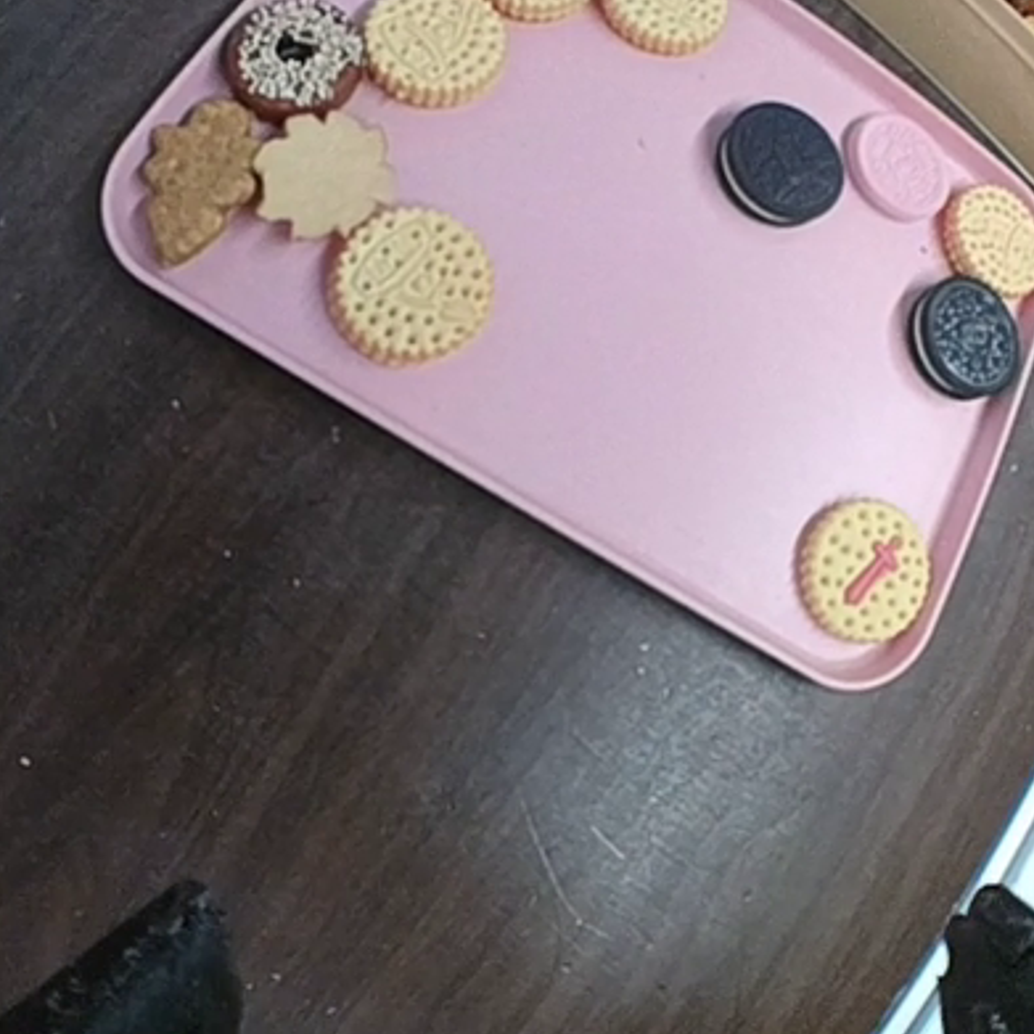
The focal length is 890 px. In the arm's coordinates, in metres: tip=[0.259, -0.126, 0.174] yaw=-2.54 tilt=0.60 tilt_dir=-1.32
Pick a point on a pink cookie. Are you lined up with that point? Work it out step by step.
Pink cookie: at (895, 162)
Where the gripper would land if lowered vertically: (459, 740)
Gap right in the image ≈ 0.157 m
Gap up in the image ≈ 0.205 m
Image right, in the arm's axes = (cos(yaw), sin(yaw)) = (cos(-2.54), sin(-2.54)) = (-0.824, -0.566)
Image up, in the arm's axes = (-sin(yaw), cos(yaw)) = (0.566, -0.824)
Move = gap right * image right + gap up * image up = 0.157 * (-0.824, -0.566) + 0.205 * (0.566, -0.824) = (-0.013, -0.258) m
Target = tip + move = (0.259, -0.126) + (-0.013, -0.258) = (0.246, -0.384) m
Length of the move = sqrt((-0.013)^2 + (-0.258)^2) = 0.258 m
Lined up (within 0.02 m)? 0.258 >= 0.02, so no
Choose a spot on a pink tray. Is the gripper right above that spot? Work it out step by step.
Pink tray: at (691, 374)
Where the gripper would land if lowered vertically: (459, 740)
Gap right in the image ≈ 0.072 m
Gap up in the image ≈ 0.116 m
Image right, in the arm's axes = (cos(yaw), sin(yaw)) = (cos(-2.54), sin(-2.54)) = (-0.824, -0.566)
Image up, in the arm's axes = (-sin(yaw), cos(yaw)) = (0.566, -0.824)
Move = gap right * image right + gap up * image up = 0.072 * (-0.824, -0.566) + 0.116 * (0.566, -0.824) = (0.006, -0.136) m
Target = tip + move = (0.259, -0.126) + (0.006, -0.136) = (0.265, -0.262) m
Length of the move = sqrt(0.006^2 + (-0.136)^2) = 0.136 m
Lined up (within 0.02 m)? 0.136 >= 0.02, so no
